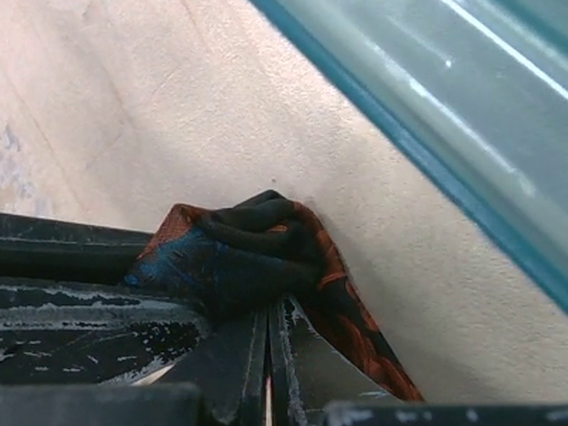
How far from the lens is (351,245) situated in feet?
0.464

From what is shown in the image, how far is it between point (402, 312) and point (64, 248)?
0.256 ft

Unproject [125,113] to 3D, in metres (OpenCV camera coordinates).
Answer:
(-0.056, -0.035, 0.195)

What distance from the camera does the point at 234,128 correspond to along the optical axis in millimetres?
164

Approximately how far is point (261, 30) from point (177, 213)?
0.073m

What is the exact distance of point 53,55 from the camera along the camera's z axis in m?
0.222

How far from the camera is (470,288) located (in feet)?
0.404

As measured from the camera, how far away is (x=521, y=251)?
116mm

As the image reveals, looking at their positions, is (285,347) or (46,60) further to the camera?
(46,60)

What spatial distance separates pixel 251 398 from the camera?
74 mm

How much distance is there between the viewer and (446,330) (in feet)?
0.417

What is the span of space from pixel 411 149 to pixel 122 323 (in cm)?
7.4

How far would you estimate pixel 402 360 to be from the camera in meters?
0.134

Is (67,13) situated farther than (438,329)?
Yes

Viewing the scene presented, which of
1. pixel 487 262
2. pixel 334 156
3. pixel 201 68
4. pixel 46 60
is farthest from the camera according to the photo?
pixel 46 60

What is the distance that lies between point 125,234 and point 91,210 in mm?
109

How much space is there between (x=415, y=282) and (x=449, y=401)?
0.100 meters

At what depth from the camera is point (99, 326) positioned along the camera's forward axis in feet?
0.319

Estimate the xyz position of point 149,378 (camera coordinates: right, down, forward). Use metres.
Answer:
(-0.027, 0.034, 0.112)

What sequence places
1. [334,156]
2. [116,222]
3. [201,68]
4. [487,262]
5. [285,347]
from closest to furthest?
[285,347]
[487,262]
[334,156]
[201,68]
[116,222]

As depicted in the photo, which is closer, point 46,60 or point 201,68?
point 201,68

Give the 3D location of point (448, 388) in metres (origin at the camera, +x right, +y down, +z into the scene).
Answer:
(0.038, 0.040, 0.128)

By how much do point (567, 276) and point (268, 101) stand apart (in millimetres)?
87
